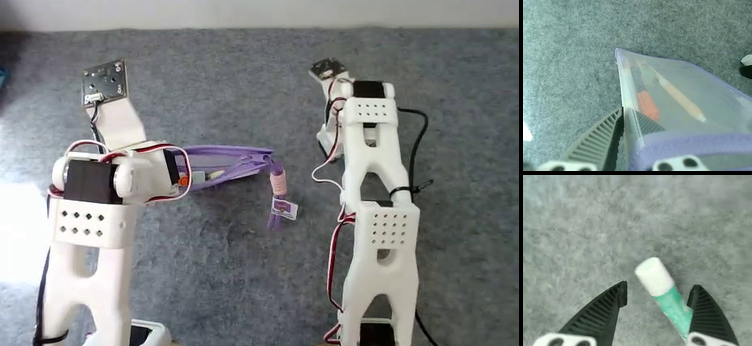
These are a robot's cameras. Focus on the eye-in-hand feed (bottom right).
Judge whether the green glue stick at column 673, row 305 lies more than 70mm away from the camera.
Yes.
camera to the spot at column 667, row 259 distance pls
119mm.
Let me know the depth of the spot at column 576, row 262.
119mm.
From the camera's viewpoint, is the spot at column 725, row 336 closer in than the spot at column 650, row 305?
Yes.
